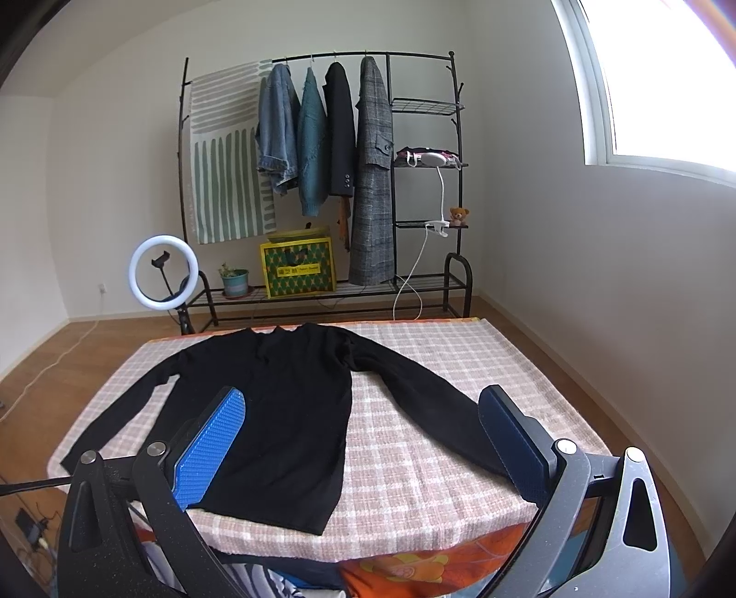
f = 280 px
Q1. What's the distance to the black long-sleeved sweater seen at (290, 405) from the camera position?
A1. 49.9 centimetres.

Q2. Of the two, the surface at (247, 245) and the checked pink table cover seen at (414, 460), which is closest to the camera?
A2. The checked pink table cover seen at (414, 460), it seems.

Q3. Check: the surface at (145, 221) nearer than 300 centimetres to camera? Write 1 for yes and 0 for no.
A3. 1

Q4. What distance separates the black long-sleeved sweater seen at (290, 405) from the checked pink table cover seen at (414, 460)?
A4. Roughly 25.2 centimetres.

Q5. By what amount is the surface at (410, 131) deeper than the surface at (411, 395)?
A5. It's 95.0 centimetres deeper.

Q6. How far does the camera sit from the surface at (455, 526)?
A6. Roughly 26.3 centimetres.

Q7. quick q: the surface at (194, 312) farther from cam than the surface at (228, 421)? Write 1 for yes and 0 for no.
A7. 1

Q8. Estimate the true distance between the surface at (410, 131) and the surface at (455, 526).
A8. My estimate is 178.7 centimetres.

